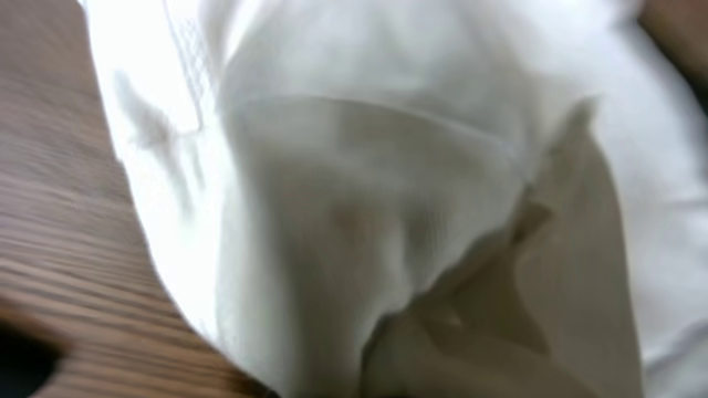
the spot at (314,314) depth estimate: 13.2 cm
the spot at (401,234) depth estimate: 12.9 cm
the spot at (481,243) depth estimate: 13.7 cm
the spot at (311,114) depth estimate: 10.6 cm
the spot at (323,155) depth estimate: 11.1 cm
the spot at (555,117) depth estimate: 12.4 cm
